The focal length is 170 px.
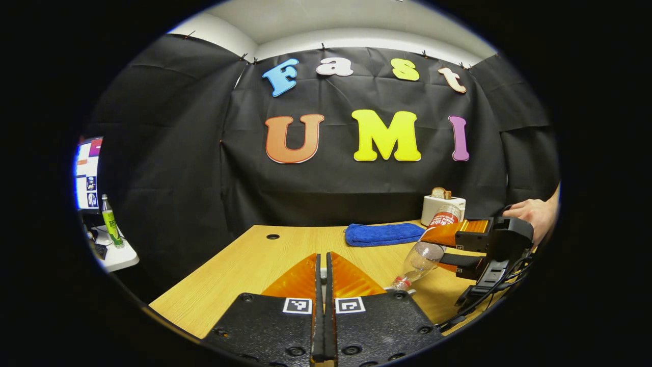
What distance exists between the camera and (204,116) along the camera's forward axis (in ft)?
2.047

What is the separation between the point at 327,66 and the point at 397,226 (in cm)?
106.6

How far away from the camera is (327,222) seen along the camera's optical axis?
776 millimetres

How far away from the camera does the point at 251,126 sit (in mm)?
777

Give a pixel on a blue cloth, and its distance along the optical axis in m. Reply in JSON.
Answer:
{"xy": [385, 233], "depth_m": 0.578}

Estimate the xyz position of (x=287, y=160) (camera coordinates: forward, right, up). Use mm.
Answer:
(762, -175, 145)

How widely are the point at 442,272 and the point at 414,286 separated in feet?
0.340

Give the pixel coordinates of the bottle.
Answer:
(425,252)

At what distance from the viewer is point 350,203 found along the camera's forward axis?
0.750 m

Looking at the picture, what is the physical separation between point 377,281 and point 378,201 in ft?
1.553

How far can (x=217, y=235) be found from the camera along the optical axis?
2.301 feet

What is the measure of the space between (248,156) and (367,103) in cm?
69.1

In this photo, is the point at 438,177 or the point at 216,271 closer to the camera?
the point at 216,271

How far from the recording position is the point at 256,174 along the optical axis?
2.520 ft

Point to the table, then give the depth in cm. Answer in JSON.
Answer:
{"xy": [244, 265], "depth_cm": 36.9}

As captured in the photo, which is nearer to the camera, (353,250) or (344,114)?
(353,250)

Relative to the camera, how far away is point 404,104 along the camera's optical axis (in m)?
0.697

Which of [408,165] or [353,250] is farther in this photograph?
[408,165]

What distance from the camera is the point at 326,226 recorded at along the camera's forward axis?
0.780 m

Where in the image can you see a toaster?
(442, 208)

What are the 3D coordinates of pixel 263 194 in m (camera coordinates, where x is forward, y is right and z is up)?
(0.778, -0.305, -0.044)
